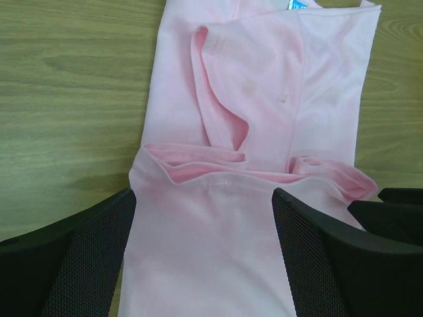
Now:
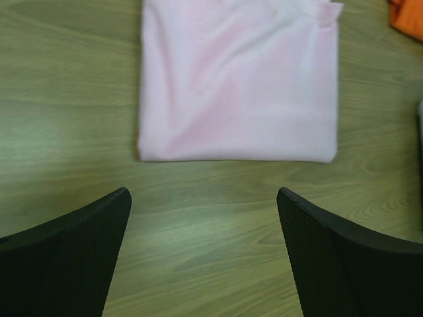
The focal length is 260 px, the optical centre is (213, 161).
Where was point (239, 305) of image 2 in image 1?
out of view
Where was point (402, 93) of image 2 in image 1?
out of view
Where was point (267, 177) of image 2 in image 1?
out of view
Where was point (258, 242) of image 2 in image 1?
out of view
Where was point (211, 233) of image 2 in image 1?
out of view
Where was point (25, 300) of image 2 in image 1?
on the gripper
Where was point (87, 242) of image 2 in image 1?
on the gripper
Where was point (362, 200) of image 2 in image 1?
out of view
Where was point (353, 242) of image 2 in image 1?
on the gripper
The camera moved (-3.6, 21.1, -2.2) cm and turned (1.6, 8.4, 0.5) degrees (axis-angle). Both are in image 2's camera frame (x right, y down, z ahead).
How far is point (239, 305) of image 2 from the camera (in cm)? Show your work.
Same point in image 1: out of view, so can't triangulate
Depth by eye ≈ 27.0 cm
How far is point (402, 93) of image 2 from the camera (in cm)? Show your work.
Same point in image 1: out of view, so can't triangulate
Depth by eye ≈ 44.2 cm
